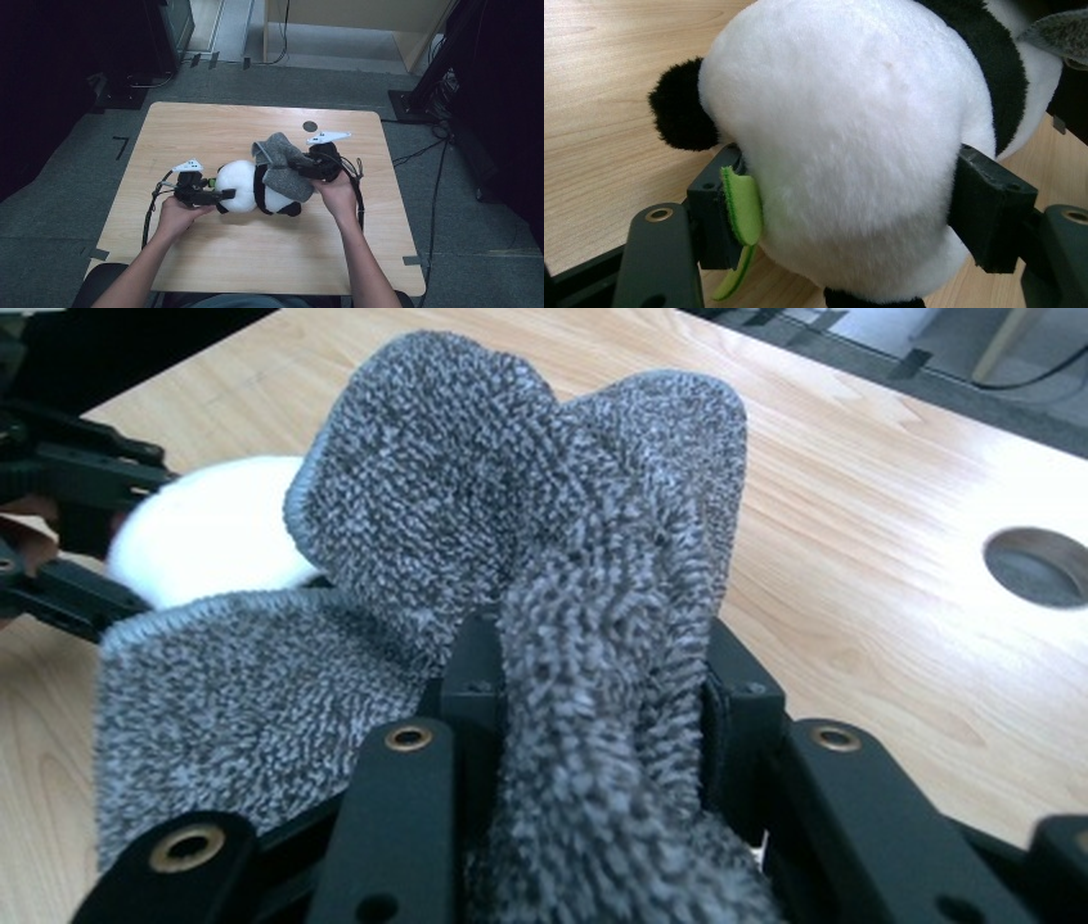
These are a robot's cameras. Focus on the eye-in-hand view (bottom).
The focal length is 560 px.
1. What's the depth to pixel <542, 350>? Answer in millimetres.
398 millimetres
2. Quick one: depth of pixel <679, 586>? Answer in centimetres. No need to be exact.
9 centimetres
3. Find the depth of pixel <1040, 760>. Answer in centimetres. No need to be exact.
22 centimetres
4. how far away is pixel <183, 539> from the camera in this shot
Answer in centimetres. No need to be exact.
19 centimetres
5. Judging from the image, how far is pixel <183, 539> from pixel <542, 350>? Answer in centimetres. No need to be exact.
29 centimetres
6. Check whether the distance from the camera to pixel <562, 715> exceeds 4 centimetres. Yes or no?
yes
